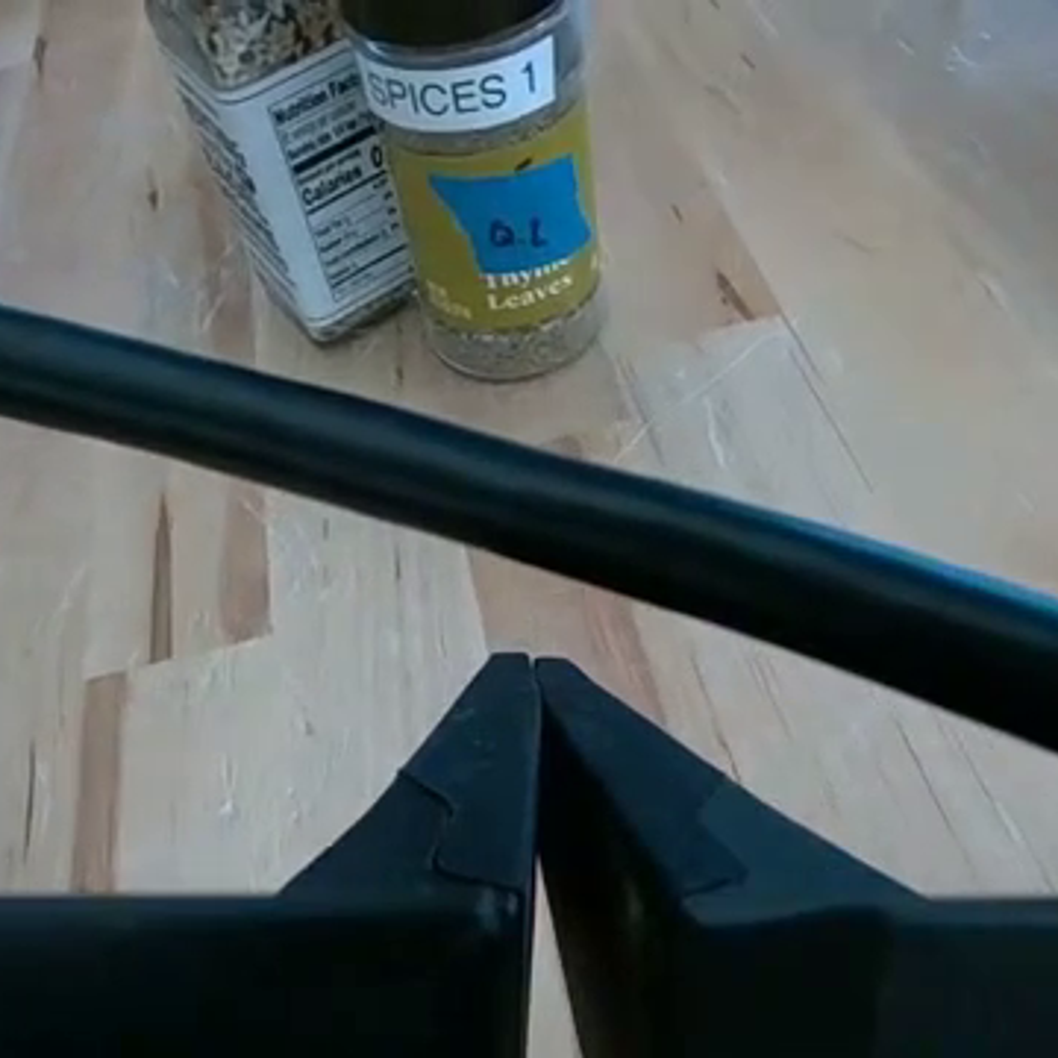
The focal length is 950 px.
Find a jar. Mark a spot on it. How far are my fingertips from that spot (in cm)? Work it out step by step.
Where the fingertips would meet: pixel (532, 700), depth ≈ 10.9 cm
Jar: pixel (468, 60), depth ≈ 16.3 cm
Forward = object depth - fingertip depth = 16.3 - 10.9 = 5.4 cm
Right of the fingertips ≈ -0.6 cm
Down from the fingertips ≈ -10.1 cm
Distance = √(forward² + right² + down²) = √(5.4² + (-0.6)² + (-10.1)²) = 11.5 cm
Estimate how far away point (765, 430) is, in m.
0.207
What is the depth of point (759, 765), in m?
0.166
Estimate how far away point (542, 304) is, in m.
0.209
